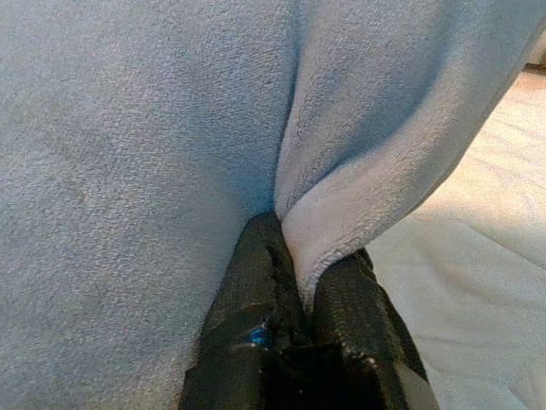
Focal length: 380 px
The surface at (192, 281) sits 7.6 centimetres from the camera.
The camera sees the surface at (206, 153) at a depth of 8.6 centimetres.
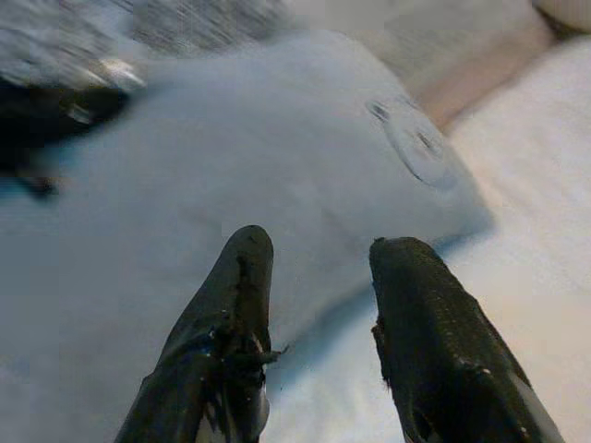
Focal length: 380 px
The surface at (46, 63) sits 25.9 centimetres from the camera.
The camera sees the surface at (448, 125) at a depth of 53.2 centimetres.
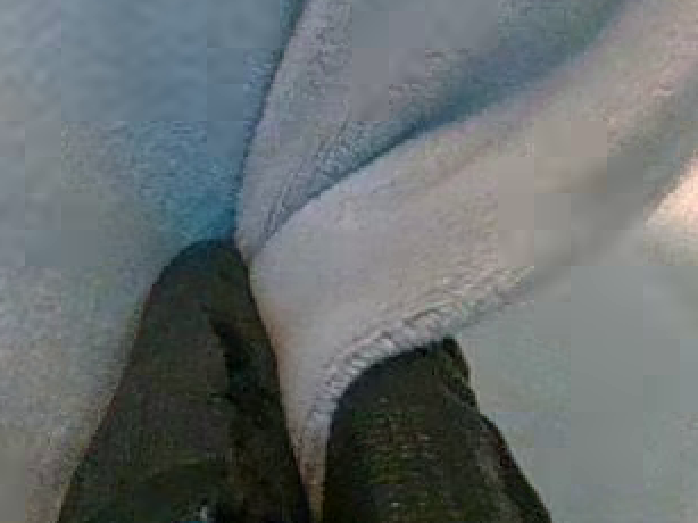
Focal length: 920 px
The surface at (258, 5) sits 9.5 centimetres from the camera.
The camera sees the surface at (276, 449) at a depth of 6.7 centimetres.
